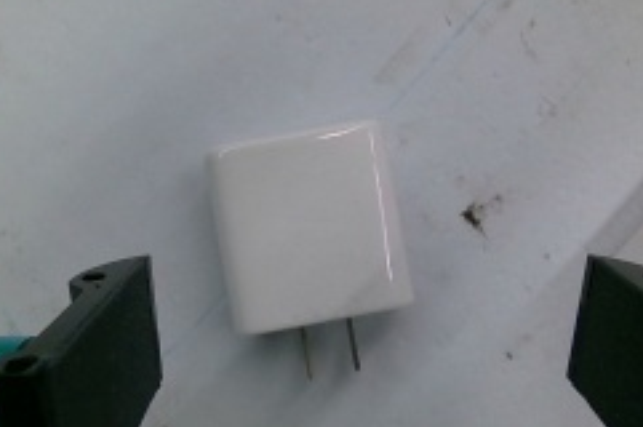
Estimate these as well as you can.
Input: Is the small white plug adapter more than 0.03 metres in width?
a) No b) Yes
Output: b)
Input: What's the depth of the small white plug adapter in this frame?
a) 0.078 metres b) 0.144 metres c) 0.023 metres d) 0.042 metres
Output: b)
